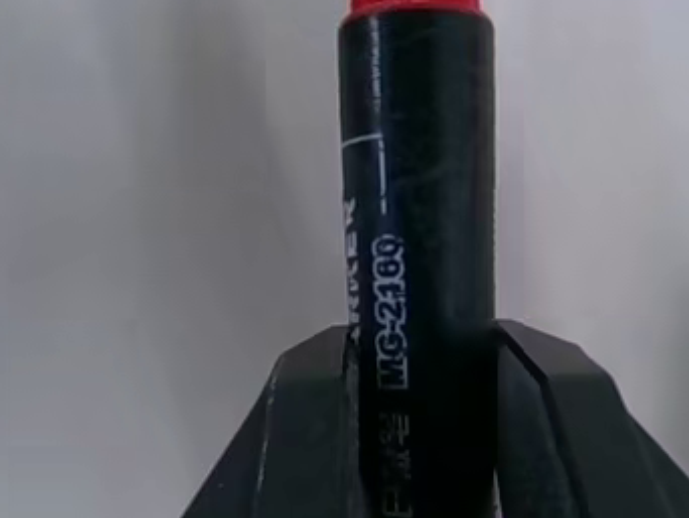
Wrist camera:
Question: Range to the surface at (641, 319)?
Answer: Approx. 14cm.

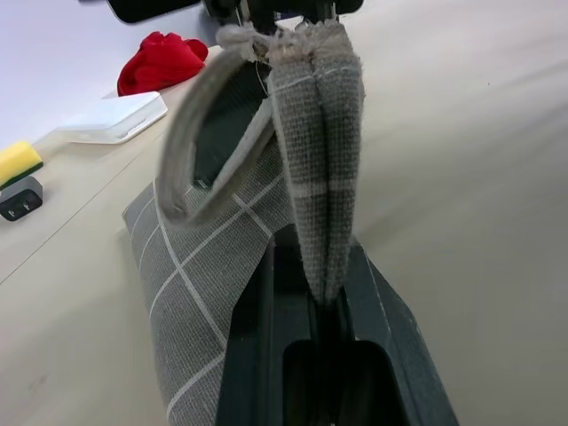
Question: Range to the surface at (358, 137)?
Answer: Approx. 6cm.

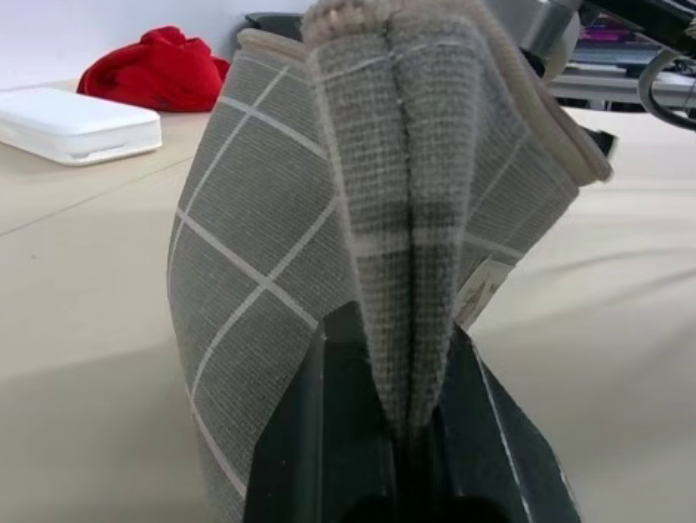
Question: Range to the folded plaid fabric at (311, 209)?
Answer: Approx. 12cm.

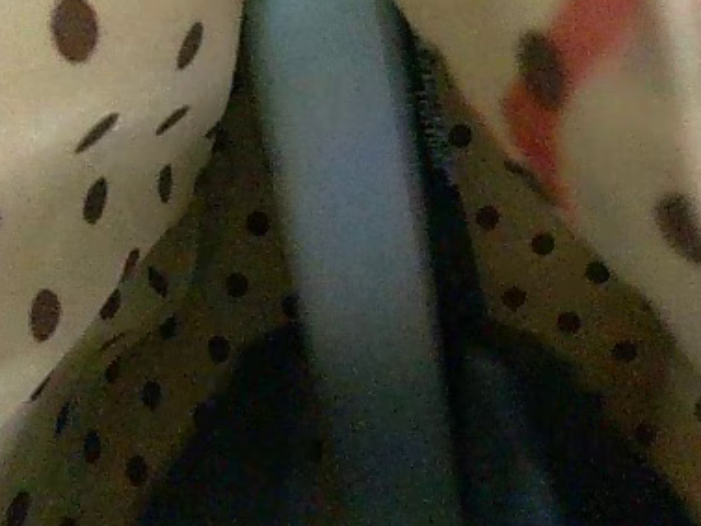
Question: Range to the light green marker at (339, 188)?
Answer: Approx. 8cm.

